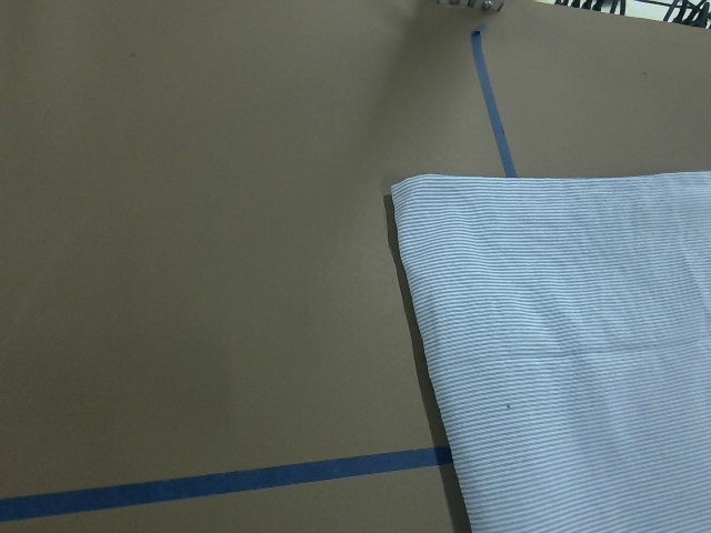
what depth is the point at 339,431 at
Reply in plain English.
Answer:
The depth is 0.282 metres.
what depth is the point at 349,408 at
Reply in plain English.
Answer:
The depth is 0.288 metres.
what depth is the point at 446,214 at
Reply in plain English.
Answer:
The depth is 0.345 metres.
